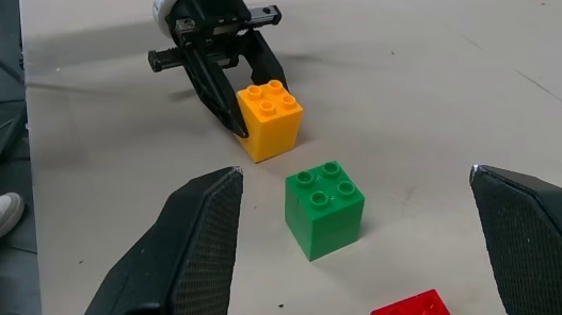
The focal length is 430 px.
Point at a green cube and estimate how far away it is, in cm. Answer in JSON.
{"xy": [325, 203], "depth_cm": 20.4}
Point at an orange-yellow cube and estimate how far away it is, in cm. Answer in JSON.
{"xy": [271, 111], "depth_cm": 25.4}
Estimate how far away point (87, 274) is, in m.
0.208
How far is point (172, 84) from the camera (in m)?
0.336
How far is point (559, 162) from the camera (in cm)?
29.2
